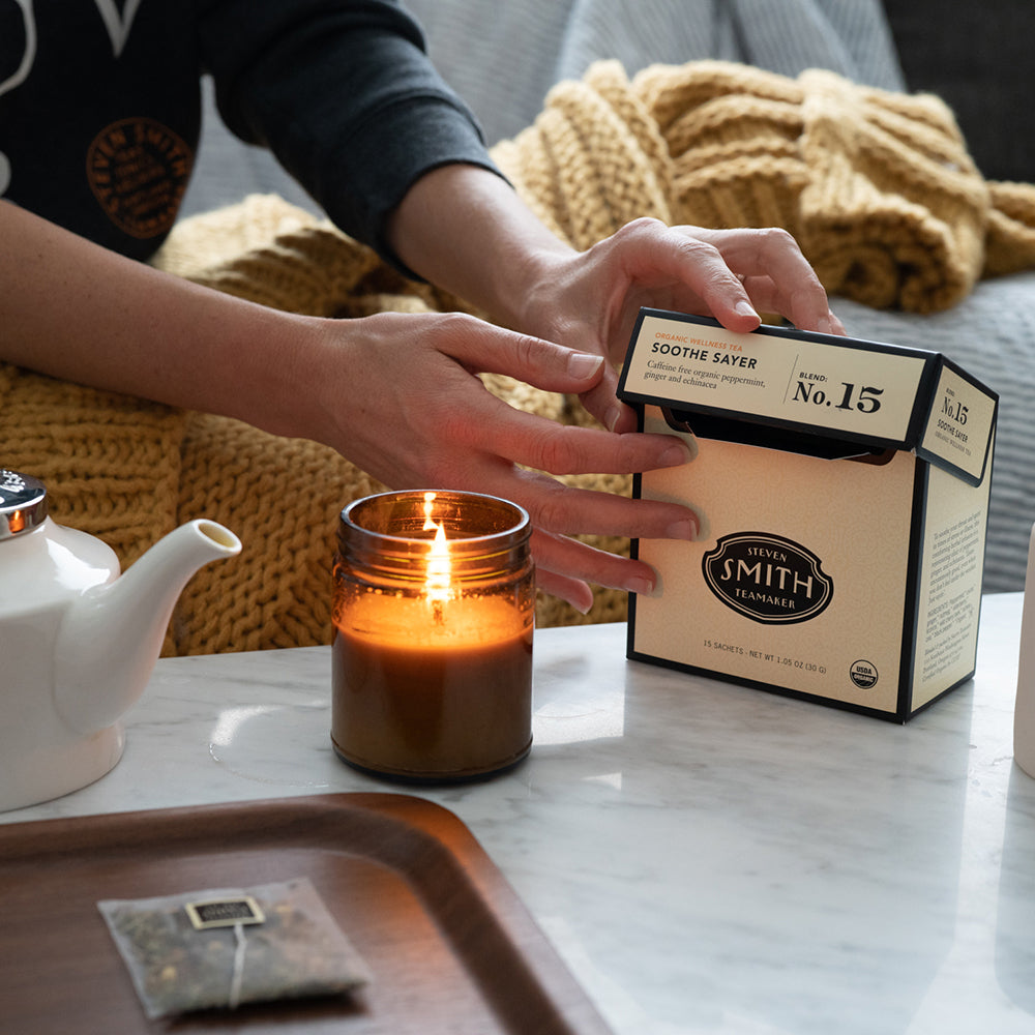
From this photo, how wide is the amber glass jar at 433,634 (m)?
About 0.069 metres.
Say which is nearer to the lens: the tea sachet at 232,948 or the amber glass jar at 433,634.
The tea sachet.
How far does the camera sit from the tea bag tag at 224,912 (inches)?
About 22.8 inches.
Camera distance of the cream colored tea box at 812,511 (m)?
About 0.709 metres.
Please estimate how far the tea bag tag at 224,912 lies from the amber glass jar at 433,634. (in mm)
About 128 millimetres.
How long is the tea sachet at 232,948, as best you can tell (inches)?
About 2.8 inches.
